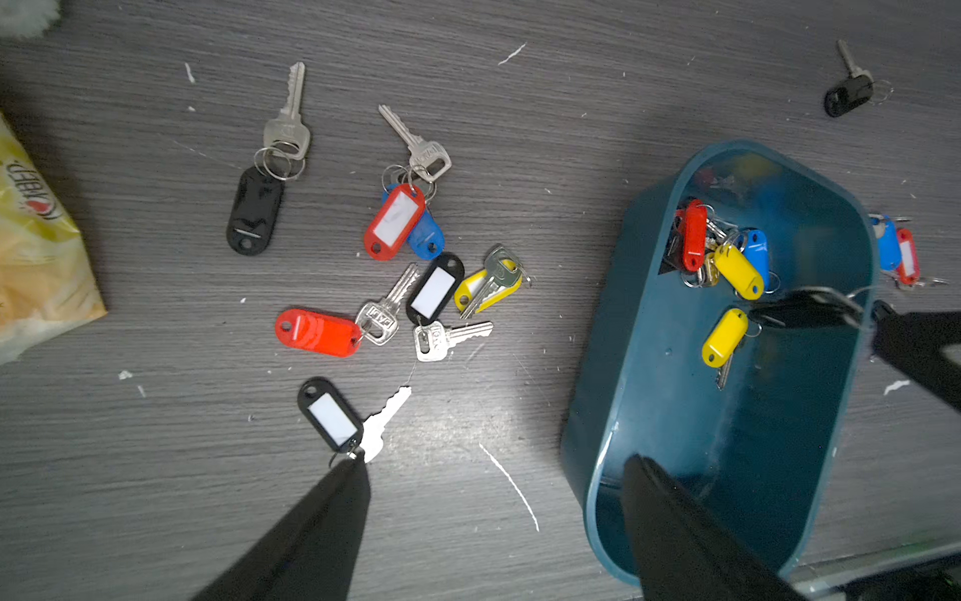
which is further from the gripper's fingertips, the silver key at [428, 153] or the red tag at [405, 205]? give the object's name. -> silver key
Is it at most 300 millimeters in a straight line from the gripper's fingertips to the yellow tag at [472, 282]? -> yes
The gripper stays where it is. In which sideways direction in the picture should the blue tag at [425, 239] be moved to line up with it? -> right
